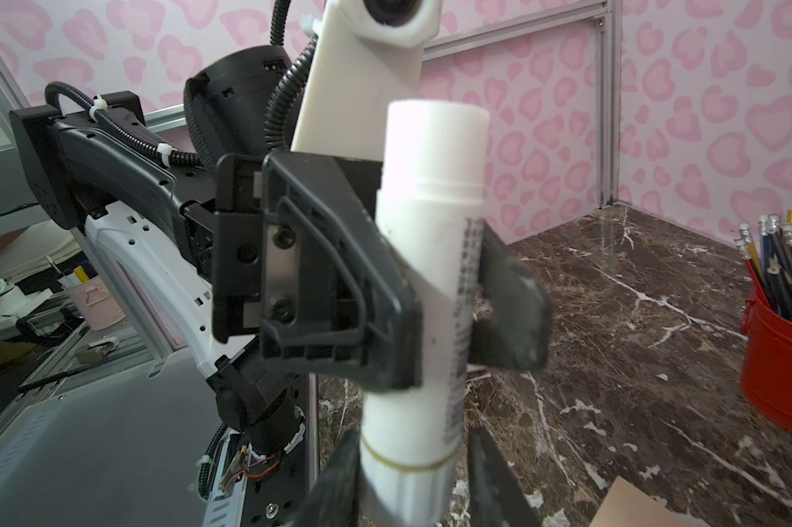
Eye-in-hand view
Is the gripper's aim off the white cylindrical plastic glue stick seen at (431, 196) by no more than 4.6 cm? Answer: no
